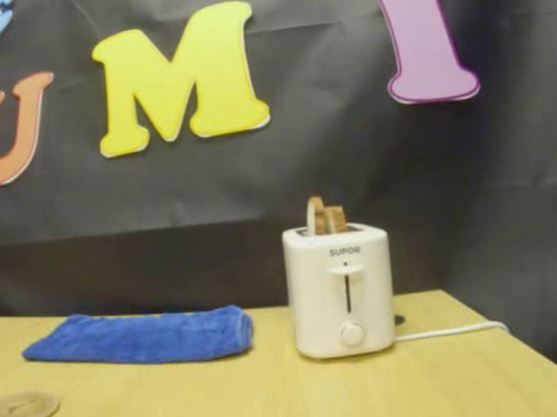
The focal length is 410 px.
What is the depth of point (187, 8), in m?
0.698
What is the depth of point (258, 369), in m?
0.472
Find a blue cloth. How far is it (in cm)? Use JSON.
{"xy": [173, 337], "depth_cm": 57.4}
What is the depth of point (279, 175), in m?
0.677
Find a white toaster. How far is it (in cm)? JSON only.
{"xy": [338, 262], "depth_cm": 44.9}
